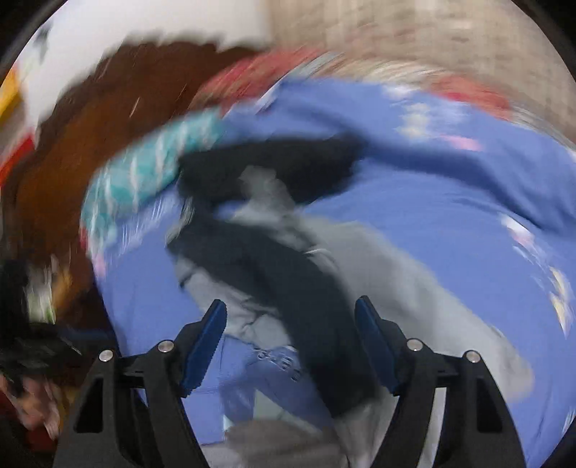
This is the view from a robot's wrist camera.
closer to camera (the surface at [170, 367] vs the surface at [191, 299]): The surface at [170, 367]
the surface at [142, 226] depth estimate: 454mm
the surface at [255, 429] distance from lens: 168mm
closer one (the surface at [198, 422], the surface at [374, 211]): The surface at [198, 422]
